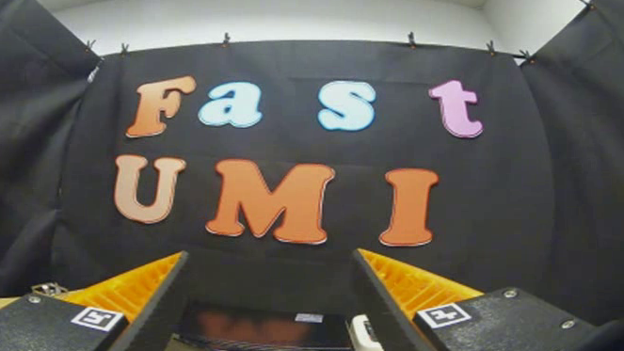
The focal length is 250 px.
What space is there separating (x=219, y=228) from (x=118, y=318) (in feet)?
2.31

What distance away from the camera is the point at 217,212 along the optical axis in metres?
0.72

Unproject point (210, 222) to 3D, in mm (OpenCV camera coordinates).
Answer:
(-310, 152, 715)

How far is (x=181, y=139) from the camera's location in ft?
2.36

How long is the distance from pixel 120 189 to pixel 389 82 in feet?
3.32

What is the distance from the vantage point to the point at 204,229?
71.1 cm

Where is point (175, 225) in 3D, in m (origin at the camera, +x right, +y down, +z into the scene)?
(-0.428, 0.170, 0.695)

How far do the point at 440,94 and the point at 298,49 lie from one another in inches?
21.50

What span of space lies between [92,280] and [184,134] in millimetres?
660

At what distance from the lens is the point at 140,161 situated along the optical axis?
679 millimetres

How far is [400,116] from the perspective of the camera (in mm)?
790

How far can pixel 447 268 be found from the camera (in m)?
0.73

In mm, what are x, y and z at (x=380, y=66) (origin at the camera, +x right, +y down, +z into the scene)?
(267, -390, 822)

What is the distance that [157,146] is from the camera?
0.70 metres

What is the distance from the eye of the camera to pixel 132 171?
0.67 m

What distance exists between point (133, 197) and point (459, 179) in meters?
1.12

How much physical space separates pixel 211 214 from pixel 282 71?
0.53 metres

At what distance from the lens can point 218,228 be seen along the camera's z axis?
0.72 metres
